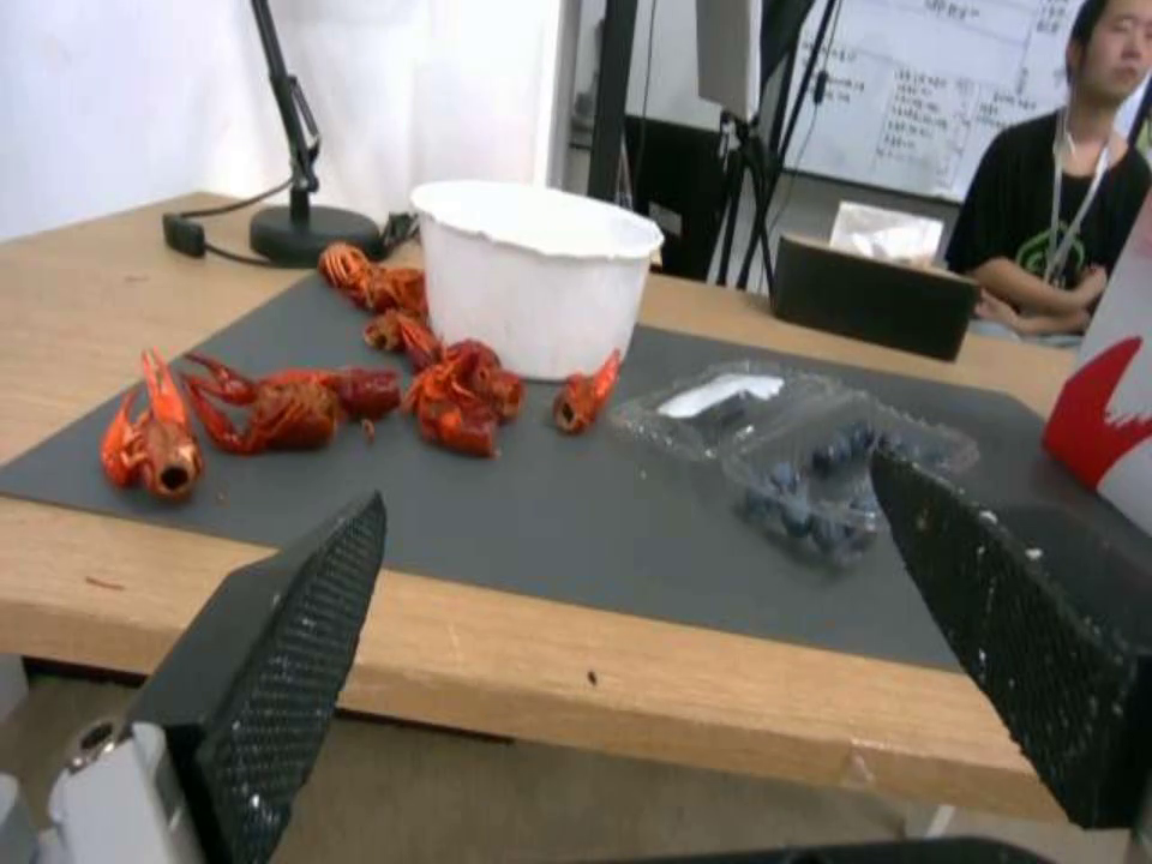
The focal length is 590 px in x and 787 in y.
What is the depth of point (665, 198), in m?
2.704
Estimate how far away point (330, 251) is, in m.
0.597
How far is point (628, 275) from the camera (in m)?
0.471
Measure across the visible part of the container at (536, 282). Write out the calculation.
Actual size ~ 18.0 cm
Opposite edges: (425, 255), (638, 308)
Apparent size = sqrt((638 - 425)**2 + (308 - 255)**2) = 219 px
